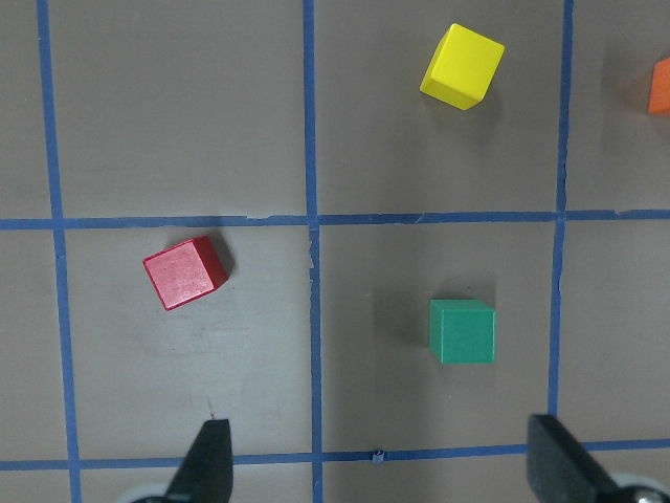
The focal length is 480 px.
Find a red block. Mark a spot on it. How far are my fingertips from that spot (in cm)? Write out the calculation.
Where the fingertips would meet: pixel (375, 427), depth ≈ 16.0 cm
Red block: pixel (186, 271), depth ≈ 41.6 cm
Ahead = object depth - fingertip depth = 41.6 - 16.0 = 25.6 cm
Right of the fingertips ≈ -14.3 cm
Down from the fingertips ≈ -4.0 cm
Distance = sqrt(ahead^2 + right^2 + down^2) = sqrt(25.6^2 + (-14.3)^2 + (-4.0)^2) = 29.6 cm
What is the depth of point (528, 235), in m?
0.472
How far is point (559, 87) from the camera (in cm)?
45.8
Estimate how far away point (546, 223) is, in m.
0.472
